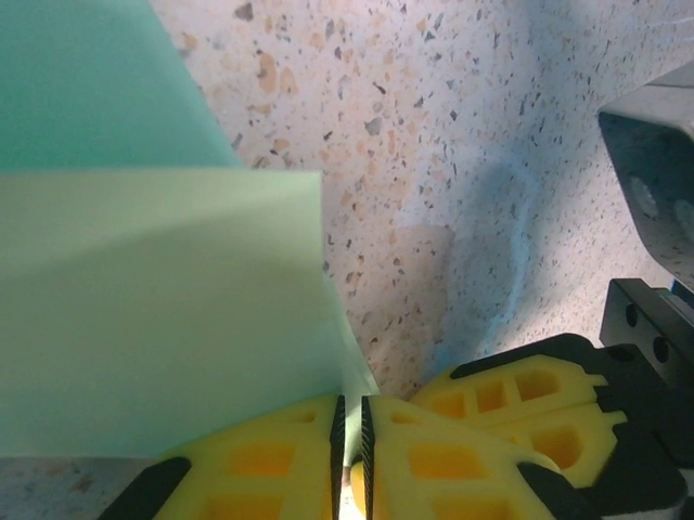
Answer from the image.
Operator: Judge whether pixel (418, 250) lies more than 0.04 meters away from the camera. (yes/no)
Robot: yes
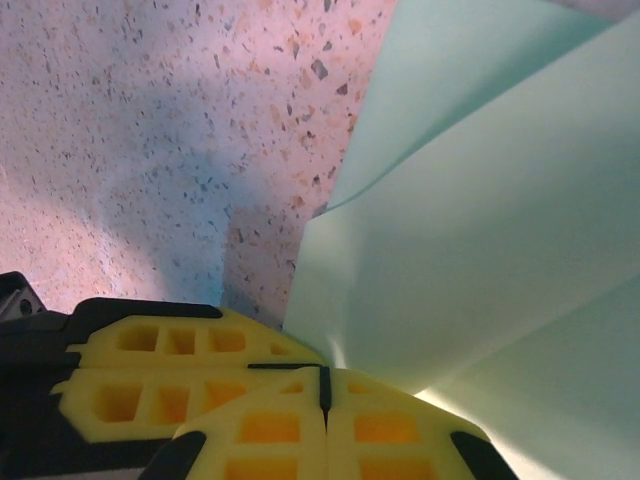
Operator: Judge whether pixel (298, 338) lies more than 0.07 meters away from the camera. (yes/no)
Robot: yes
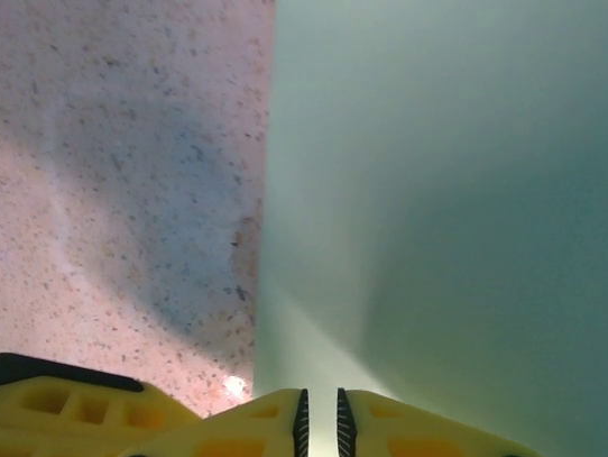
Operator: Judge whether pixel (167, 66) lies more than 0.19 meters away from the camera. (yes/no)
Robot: no
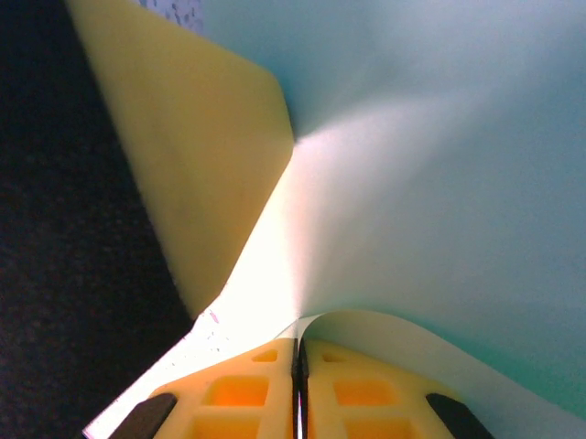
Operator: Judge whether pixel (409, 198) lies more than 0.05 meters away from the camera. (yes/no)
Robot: yes
